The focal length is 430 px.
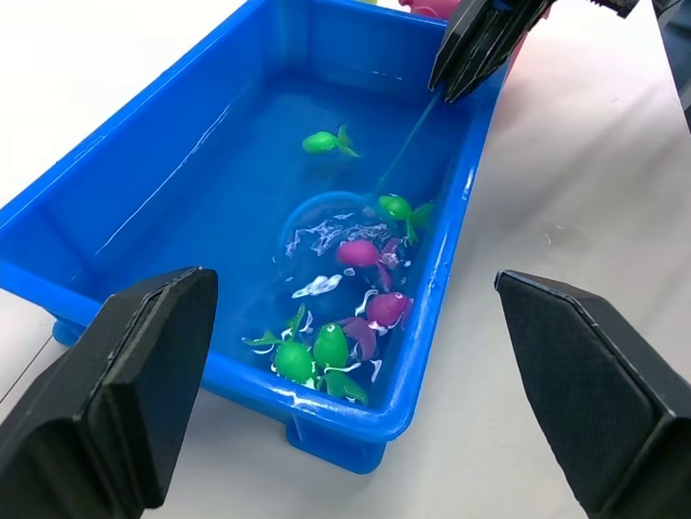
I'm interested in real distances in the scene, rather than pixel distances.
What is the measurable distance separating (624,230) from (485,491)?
214 mm

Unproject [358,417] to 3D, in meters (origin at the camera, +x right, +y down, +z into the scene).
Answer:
(0.005, 0.051, 0.136)

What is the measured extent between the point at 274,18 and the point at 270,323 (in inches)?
8.94

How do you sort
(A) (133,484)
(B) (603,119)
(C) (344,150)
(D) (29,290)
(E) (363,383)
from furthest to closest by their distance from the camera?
(B) (603,119) > (C) (344,150) > (E) (363,383) > (D) (29,290) > (A) (133,484)

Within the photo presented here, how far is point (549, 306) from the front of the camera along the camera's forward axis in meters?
0.080

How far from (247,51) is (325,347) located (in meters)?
0.220

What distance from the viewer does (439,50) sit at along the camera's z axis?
0.224 metres

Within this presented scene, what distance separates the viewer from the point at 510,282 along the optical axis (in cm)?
9.7

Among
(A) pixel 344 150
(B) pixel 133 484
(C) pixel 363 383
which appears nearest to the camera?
(B) pixel 133 484

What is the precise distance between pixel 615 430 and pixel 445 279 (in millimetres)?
115

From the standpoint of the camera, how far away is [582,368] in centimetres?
7.0

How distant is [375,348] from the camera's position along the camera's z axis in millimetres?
206

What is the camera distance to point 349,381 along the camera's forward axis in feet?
0.651

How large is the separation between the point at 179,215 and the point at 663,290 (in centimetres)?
30.6

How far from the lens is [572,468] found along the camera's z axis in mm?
72

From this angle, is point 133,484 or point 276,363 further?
point 276,363

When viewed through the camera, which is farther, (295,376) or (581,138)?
(581,138)

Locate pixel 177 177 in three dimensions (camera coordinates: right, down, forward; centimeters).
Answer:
(-10.2, -4.9, 26.1)

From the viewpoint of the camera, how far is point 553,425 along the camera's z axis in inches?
3.06

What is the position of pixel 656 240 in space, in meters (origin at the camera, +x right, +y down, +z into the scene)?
(0.219, -0.012, 0.292)

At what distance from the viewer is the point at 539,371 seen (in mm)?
83

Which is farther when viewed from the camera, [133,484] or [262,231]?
[262,231]

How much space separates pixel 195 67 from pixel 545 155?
27.2cm
